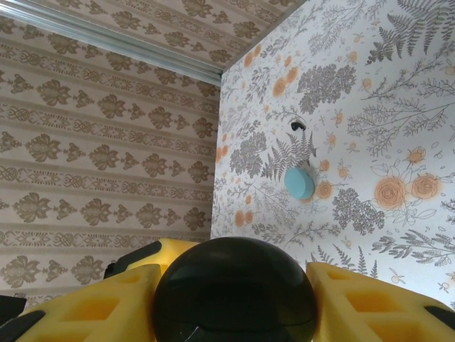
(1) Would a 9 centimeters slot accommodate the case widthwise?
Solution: Yep
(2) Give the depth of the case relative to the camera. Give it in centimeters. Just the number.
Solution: 45.9
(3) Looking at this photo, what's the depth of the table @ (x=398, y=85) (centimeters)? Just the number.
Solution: 36.1
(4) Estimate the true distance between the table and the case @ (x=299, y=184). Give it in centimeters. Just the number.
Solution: 19.7
